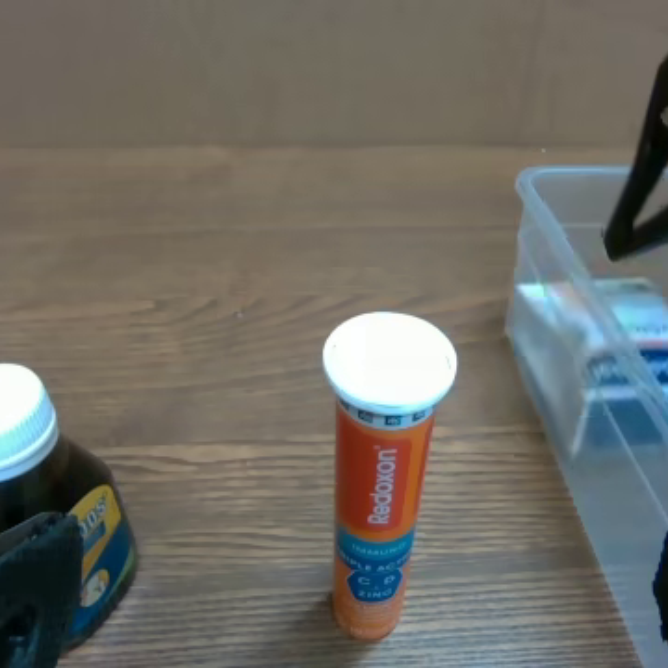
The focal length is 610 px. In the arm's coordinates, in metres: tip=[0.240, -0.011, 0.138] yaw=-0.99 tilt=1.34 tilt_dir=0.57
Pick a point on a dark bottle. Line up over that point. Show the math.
Dark bottle: at (23, 483)
Where the gripper would land: below the picture
Offset right in the picture ≈ -0.097 m
Offset up in the picture ≈ 0.056 m
Picture right, in the arm's axes = (cos(yaw), sin(yaw)) = (cos(-0.99), sin(-0.99)) = (0.549, -0.836)
Picture up, in the arm's axes = (-sin(yaw), cos(yaw)) = (0.836, 0.549)
Move = offset right * picture right + offset up * picture up = -0.097 * (0.549, -0.836) + 0.056 * (0.836, 0.549) = (-0.006, 0.112) m
Goal = tip + move = (0.240, -0.011) + (-0.006, 0.112) = (0.234, 0.101) m
Length of the move = sqrt((-0.006)^2 + 0.112^2) = 0.112 m
Lined up before the move (within 0.02 m)? 0.112 >= 0.02, so no
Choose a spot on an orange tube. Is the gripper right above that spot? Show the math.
Orange tube: at (386, 474)
Where the gripper would land: below the picture
Offset right in the picture ≈ 0.007 m
Offset up in the picture ≈ 0.046 m
Picture right, in the arm's axes = (cos(yaw), sin(yaw)) = (cos(-0.99), sin(-0.99)) = (0.549, -0.836)
Picture up, in the arm's axes = (-sin(yaw), cos(yaw)) = (0.836, 0.549)
Move = offset right * picture right + offset up * picture up = 0.007 * (0.549, -0.836) + 0.046 * (0.836, 0.549) = (0.042, 0.019) m
Goal = tip + move = (0.240, -0.011) + (0.042, 0.019) = (0.282, 0.008) m
Length of the move = sqrt(0.042^2 + 0.019^2) = 0.046 m
Lined up (within 0.02 m)? 0.046 >= 0.02, so no
